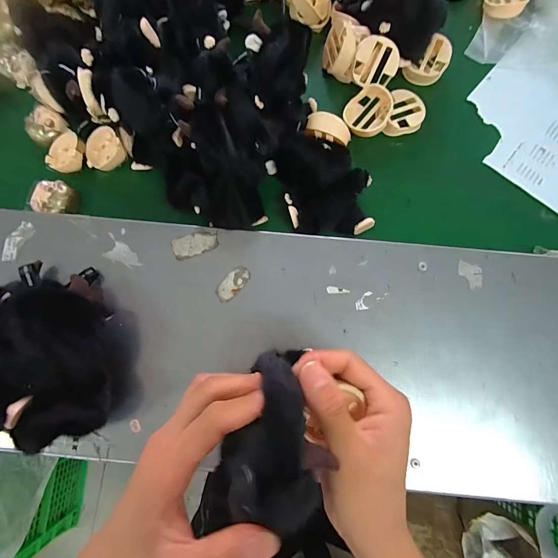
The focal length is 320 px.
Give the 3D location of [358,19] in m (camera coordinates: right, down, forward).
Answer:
(0.100, -0.327, 0.399)

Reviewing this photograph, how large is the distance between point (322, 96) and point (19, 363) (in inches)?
17.58

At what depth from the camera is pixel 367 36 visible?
15.26 inches

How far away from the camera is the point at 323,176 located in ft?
1.147

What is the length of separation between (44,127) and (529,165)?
1.981ft

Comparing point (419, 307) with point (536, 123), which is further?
point (536, 123)

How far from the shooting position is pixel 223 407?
0.630 feet

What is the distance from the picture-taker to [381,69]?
1.280 ft

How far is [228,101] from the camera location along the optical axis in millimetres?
338

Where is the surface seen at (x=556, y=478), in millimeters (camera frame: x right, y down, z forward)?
(252, 182, 287)

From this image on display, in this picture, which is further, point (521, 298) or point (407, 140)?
point (407, 140)

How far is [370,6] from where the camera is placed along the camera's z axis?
0.381 meters

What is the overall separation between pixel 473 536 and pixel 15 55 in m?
1.018

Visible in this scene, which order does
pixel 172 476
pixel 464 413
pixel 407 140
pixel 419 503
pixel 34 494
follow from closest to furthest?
1. pixel 172 476
2. pixel 464 413
3. pixel 407 140
4. pixel 34 494
5. pixel 419 503

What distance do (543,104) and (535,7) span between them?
5.54 inches

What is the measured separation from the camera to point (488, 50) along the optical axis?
43.2 cm

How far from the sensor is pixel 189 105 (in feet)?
1.095

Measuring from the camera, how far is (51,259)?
13.49 inches

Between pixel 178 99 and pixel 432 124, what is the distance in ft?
1.009

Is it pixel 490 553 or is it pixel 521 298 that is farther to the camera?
pixel 490 553

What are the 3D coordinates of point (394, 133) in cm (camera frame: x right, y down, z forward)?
(14.4, -18.0, 39.3)

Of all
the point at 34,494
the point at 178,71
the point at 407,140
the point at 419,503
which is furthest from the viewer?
the point at 419,503

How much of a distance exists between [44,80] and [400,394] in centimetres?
49.0
